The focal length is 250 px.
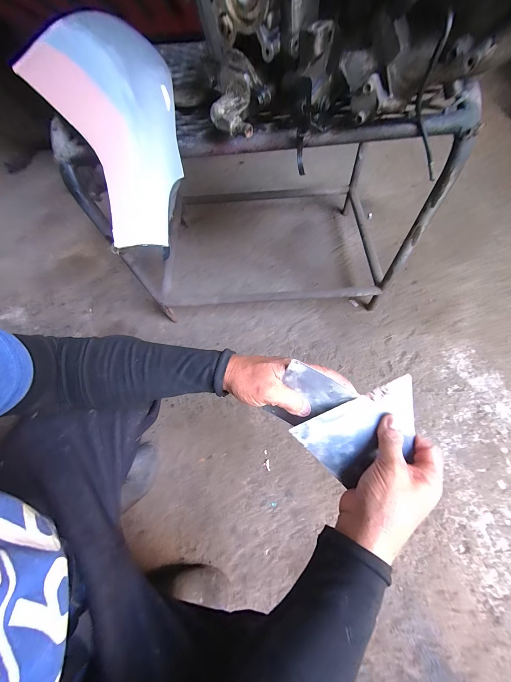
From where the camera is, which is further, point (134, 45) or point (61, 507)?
point (134, 45)

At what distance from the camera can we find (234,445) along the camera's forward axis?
622mm

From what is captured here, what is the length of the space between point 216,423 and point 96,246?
2.801 feet

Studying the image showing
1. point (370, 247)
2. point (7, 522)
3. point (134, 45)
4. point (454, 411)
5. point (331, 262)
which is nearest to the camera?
point (7, 522)

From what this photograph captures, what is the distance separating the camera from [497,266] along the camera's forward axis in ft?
2.71

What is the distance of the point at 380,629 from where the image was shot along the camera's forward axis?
18.20 inches

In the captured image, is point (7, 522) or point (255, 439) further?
point (255, 439)

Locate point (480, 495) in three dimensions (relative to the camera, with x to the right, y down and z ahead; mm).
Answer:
(490, 336, 546)

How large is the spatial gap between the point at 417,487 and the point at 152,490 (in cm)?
57.7

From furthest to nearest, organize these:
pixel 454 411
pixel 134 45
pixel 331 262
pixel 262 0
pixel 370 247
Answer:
pixel 331 262 → pixel 370 247 → pixel 454 411 → pixel 134 45 → pixel 262 0

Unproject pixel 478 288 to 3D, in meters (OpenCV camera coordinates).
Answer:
(0.708, -0.168, 0.795)

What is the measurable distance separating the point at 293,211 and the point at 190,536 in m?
1.09

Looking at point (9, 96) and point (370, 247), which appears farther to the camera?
point (9, 96)

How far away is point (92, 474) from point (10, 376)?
0.17 m

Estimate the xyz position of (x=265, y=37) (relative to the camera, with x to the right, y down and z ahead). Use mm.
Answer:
(12, -345, 284)

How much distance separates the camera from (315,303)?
0.79m

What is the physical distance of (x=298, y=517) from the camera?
0.55 meters

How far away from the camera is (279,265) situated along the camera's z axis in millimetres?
889

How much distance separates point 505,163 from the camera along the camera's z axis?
106.7 centimetres

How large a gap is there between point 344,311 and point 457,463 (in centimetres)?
46.4

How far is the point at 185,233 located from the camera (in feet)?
3.33

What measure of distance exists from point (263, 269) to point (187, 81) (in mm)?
493

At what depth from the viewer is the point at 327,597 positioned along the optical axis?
20.6cm
